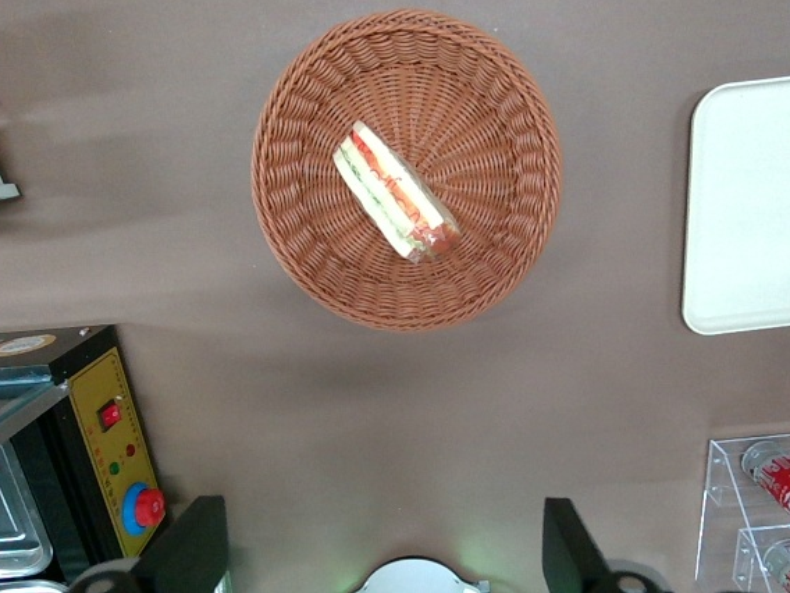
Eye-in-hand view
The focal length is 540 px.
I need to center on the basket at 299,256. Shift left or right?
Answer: left
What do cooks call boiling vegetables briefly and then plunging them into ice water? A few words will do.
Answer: blanching
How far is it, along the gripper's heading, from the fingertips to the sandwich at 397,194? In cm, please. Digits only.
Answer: 32.8
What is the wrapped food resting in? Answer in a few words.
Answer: a round basket
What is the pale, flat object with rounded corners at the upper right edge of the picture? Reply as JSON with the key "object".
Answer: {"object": "white tray"}
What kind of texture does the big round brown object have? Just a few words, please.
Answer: woven, like wicker
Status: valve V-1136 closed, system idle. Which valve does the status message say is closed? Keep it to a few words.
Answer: V-1136
